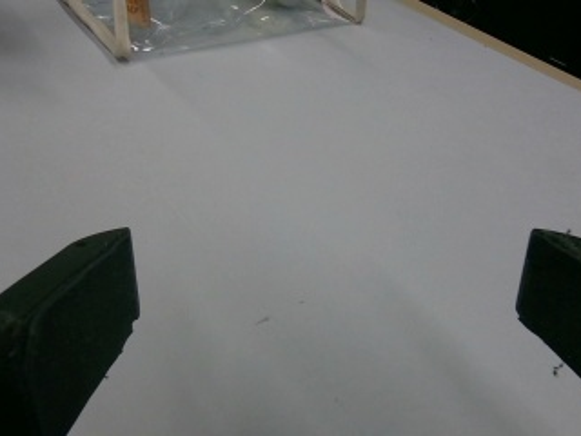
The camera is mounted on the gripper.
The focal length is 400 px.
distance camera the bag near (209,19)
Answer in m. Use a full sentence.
From the lens, the bag near (209,19) is about 0.358 m away.
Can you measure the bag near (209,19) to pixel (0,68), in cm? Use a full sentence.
The real-world distance between the bag near (209,19) and pixel (0,68) is approximately 17.3 cm.
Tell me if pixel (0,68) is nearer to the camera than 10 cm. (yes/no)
No
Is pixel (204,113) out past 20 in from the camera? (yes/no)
No
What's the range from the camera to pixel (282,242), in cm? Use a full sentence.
In this image, the depth of pixel (282,242) is roughly 19.5 cm.
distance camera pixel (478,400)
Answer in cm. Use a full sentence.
Pixel (478,400) is at a depth of 15.4 cm.
